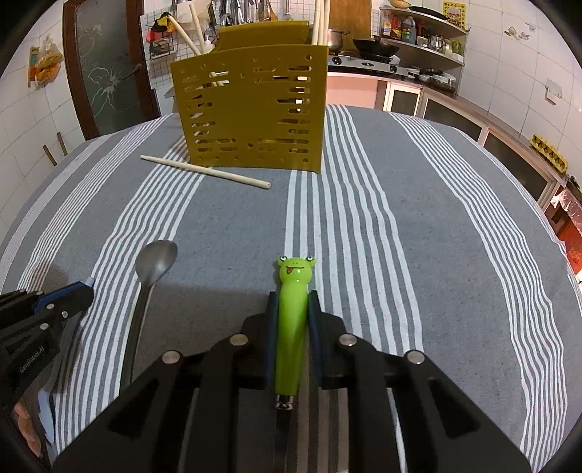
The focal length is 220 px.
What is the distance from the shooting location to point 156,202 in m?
0.19

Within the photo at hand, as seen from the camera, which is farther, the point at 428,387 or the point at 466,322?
the point at 466,322

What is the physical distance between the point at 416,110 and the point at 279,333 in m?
1.69

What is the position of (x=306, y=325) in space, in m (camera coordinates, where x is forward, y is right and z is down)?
(0.105, 0.007, 0.043)

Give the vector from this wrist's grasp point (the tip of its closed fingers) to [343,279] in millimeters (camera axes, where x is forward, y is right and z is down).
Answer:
(10, 32, -11)

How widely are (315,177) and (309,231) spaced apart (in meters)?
0.07

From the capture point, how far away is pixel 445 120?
1.04m

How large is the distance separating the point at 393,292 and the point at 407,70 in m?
2.09

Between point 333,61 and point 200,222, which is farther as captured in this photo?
point 333,61

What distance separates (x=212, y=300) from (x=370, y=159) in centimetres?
22.1

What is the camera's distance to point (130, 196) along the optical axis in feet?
0.67

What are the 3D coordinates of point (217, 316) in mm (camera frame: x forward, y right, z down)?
(123, -44, 46)

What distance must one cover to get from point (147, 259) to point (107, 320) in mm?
58

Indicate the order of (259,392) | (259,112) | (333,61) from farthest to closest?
(333,61)
(259,112)
(259,392)

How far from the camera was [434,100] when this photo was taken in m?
1.02

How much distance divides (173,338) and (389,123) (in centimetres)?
41.4

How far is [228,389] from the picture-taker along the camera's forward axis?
51 millimetres

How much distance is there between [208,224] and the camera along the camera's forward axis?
17.2cm

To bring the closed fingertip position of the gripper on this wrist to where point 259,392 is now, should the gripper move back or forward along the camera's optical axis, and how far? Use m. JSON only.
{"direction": "back", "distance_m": 0.035}

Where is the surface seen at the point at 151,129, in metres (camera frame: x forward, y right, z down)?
(0.335, -0.273, -0.212)

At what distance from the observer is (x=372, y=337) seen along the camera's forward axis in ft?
0.37

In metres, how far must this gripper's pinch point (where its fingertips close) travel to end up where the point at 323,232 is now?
0.06

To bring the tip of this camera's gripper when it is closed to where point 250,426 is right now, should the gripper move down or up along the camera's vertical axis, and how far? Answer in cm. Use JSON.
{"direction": "down", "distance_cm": 5.7}

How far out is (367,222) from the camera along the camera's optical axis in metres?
0.17

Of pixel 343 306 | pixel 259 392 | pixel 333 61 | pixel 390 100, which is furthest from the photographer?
pixel 390 100

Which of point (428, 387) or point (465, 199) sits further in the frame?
point (465, 199)

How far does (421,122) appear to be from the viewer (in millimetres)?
346
